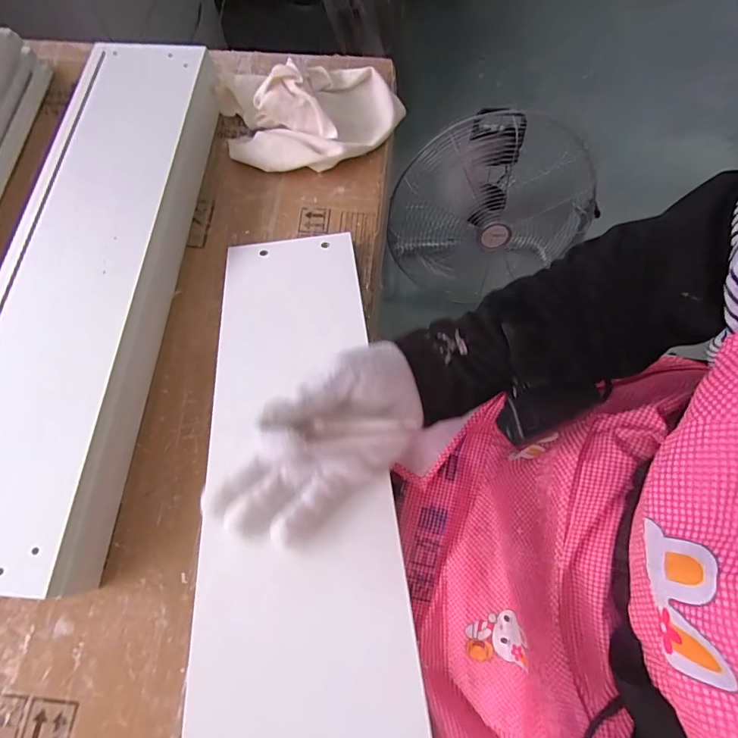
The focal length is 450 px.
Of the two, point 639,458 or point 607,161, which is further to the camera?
point 607,161

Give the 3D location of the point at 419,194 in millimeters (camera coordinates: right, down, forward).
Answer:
(117, -405, 1044)

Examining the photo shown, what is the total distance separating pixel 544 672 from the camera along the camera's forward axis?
1.067 ft

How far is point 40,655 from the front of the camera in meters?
0.347

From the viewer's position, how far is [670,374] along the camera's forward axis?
0.380 m

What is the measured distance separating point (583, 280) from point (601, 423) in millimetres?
118

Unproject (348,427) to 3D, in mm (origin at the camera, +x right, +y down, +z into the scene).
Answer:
(-13, 38, 289)

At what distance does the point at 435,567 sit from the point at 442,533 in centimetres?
3.0

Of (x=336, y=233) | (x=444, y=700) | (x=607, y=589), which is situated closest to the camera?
(x=607, y=589)

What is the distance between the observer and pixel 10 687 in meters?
0.339

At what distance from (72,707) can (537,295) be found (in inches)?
17.87

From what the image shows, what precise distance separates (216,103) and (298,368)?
37.3cm

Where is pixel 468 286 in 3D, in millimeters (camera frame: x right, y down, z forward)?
(278, -230, 1259)

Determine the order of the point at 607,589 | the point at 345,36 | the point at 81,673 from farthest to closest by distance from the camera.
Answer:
the point at 345,36 > the point at 81,673 > the point at 607,589

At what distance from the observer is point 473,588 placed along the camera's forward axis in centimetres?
39.5

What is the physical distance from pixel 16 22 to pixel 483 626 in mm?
1349

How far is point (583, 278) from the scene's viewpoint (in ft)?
1.037

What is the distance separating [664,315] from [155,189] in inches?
17.54

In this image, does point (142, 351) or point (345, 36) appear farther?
point (345, 36)

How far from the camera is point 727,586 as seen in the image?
173 mm

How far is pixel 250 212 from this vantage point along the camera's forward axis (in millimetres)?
501

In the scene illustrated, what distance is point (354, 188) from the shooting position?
51.2 cm
